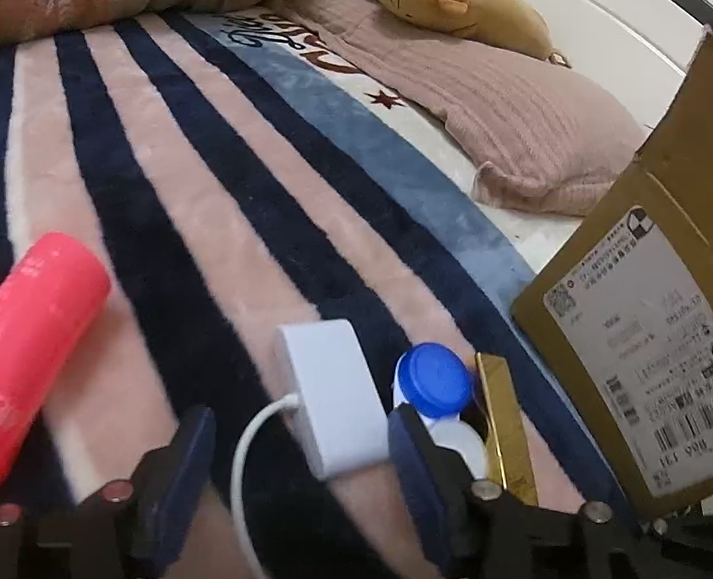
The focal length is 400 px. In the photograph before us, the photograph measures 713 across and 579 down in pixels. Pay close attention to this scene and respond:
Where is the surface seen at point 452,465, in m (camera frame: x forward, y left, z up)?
(0.089, -0.024, -0.042)

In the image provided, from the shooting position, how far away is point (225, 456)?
0.357 feet

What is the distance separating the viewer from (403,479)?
4.03 inches

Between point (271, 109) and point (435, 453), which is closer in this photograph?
point (435, 453)

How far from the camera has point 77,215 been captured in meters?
0.14

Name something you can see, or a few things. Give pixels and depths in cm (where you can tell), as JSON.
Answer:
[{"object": "plush toy", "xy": [455, 1], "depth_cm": 31.8}, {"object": "gold bar", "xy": [504, 423], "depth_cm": 14.0}, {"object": "cardboard box", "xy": [684, 286]}, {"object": "pink pillow", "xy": [514, 129], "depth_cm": 28.3}, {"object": "white adapter box", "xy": [331, 390], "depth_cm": 12.5}, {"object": "pink spray bottle", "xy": [4, 390], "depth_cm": 7.0}]

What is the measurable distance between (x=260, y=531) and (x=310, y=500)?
19mm

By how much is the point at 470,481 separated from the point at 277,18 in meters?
0.56

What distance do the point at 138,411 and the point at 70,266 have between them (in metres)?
0.05

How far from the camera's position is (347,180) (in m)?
0.23

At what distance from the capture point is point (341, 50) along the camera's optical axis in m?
0.40

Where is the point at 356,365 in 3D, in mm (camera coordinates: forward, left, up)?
(135, 0, -26)

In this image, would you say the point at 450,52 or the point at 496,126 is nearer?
the point at 496,126

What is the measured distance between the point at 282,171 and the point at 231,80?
0.424ft

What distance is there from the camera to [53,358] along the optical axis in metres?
0.09

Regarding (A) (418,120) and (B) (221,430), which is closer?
(B) (221,430)

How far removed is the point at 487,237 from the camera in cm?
24.7

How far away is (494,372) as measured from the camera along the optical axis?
155 mm
